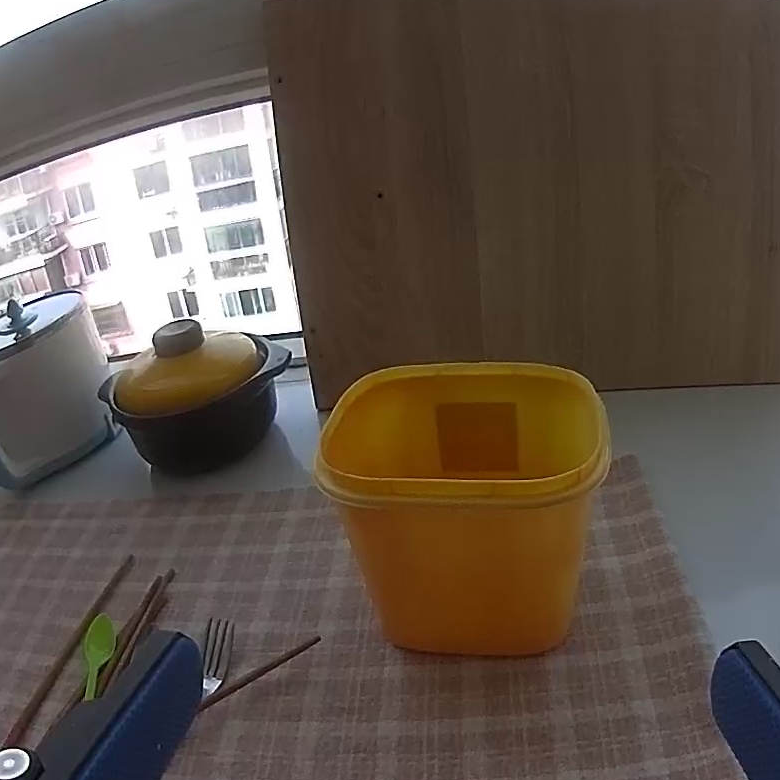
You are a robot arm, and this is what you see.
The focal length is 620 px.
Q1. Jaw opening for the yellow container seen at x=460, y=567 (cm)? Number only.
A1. 11.9

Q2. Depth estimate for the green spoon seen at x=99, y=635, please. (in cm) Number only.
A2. 36.1

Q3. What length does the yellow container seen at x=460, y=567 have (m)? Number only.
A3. 0.170

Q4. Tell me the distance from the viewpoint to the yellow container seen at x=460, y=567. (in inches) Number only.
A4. 11.8

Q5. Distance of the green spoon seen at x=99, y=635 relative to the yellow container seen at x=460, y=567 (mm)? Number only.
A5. 264

